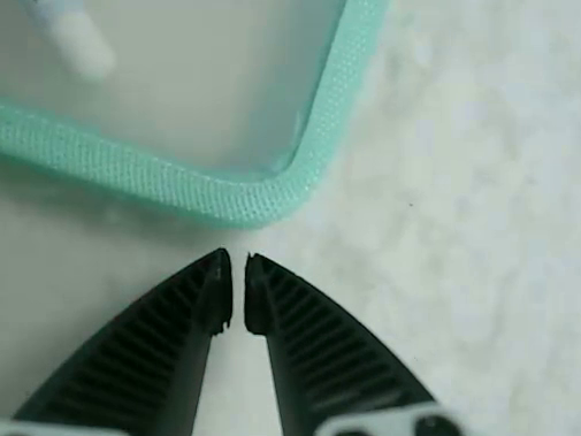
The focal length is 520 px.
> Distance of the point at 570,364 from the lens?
Approximately 0.164m.
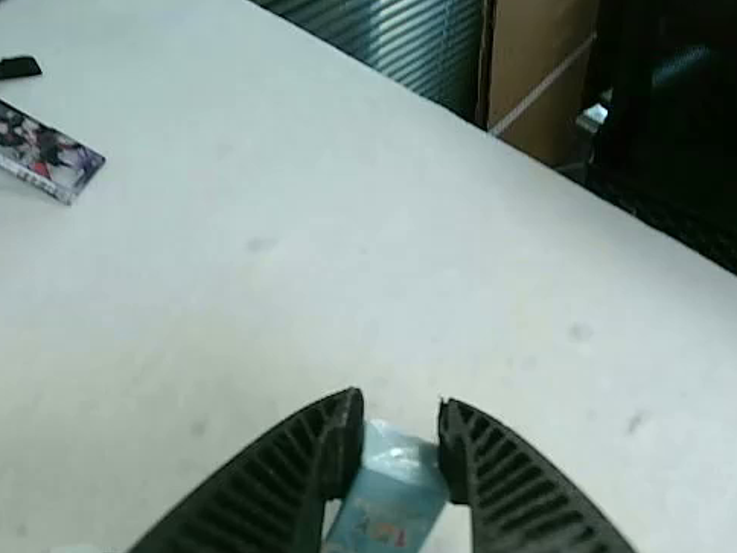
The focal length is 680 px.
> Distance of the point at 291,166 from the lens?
Approximately 0.524m.
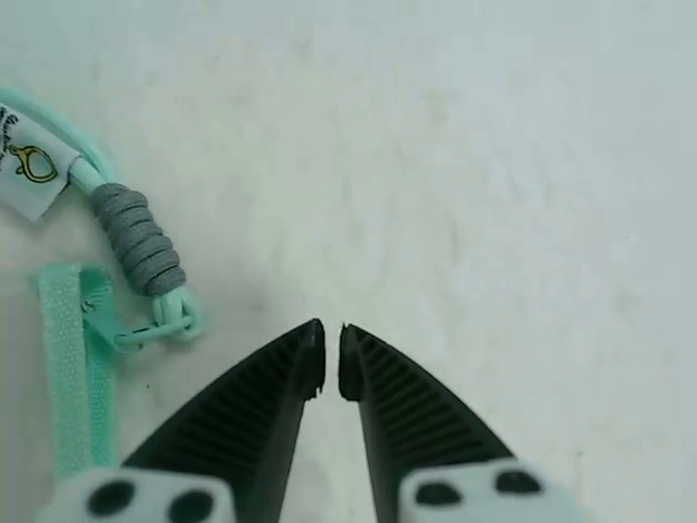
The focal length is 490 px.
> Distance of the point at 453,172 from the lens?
Approximately 0.193m.
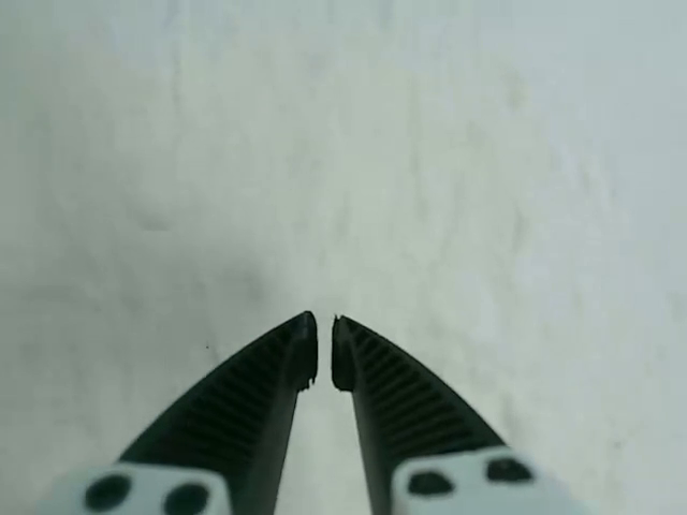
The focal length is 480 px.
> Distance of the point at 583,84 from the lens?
Approximately 0.190m.
